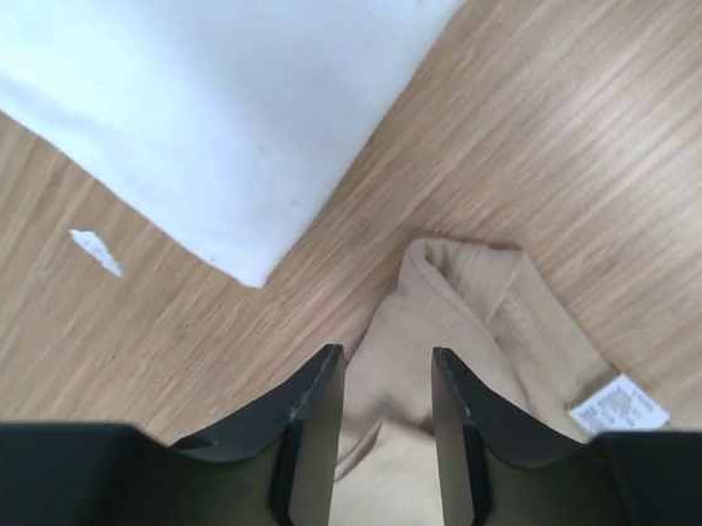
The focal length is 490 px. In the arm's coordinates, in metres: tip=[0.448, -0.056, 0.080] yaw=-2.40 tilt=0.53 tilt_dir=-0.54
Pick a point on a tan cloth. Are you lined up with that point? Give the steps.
Tan cloth: pixel (469, 298)
Spot straight below the gripper: (413, 289)
Offset right in the picture: about 0.023 m
Offset up in the picture: about -0.003 m
Picture right, in the arm's axes = (cos(yaw), sin(yaw)) = (cos(-2.40), sin(-2.40)) = (-0.737, -0.675)
Picture up, in the arm's axes = (-sin(yaw), cos(yaw)) = (0.675, -0.737)
Move = offset right * picture right + offset up * picture up = 0.023 * (-0.737, -0.675) + (-0.003) * (0.675, -0.737) = (-0.019, -0.013) m
Goal = tip + move = (0.448, -0.056) + (-0.019, -0.013) = (0.429, -0.069) m
Distance to move = sqrt((-0.019)^2 + (-0.013)^2) = 0.023 m
Lined up (within 0.02 m)? 0.023 >= 0.02, so no
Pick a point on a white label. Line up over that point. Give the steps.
White label: pixel (621, 405)
Spot straight below the gripper: (413, 289)
Offset right in the picture: about 0.090 m
Offset up in the picture: about -0.046 m
Picture right, in the arm's axes = (cos(yaw), sin(yaw)) = (cos(-2.40), sin(-2.40)) = (-0.737, -0.675)
Picture up, in the arm's axes = (-sin(yaw), cos(yaw)) = (0.675, -0.737)
Move = offset right * picture right + offset up * picture up = 0.090 * (-0.737, -0.675) + (-0.046) * (0.675, -0.737) = (-0.097, -0.027) m
Goal = tip + move = (0.448, -0.056) + (-0.097, -0.027) = (0.351, -0.083) m
Distance to move = sqrt((-0.097)^2 + (-0.027)^2) = 0.101 m
Lined up to begin with (within 0.02 m)? 0.101 >= 0.02, so no
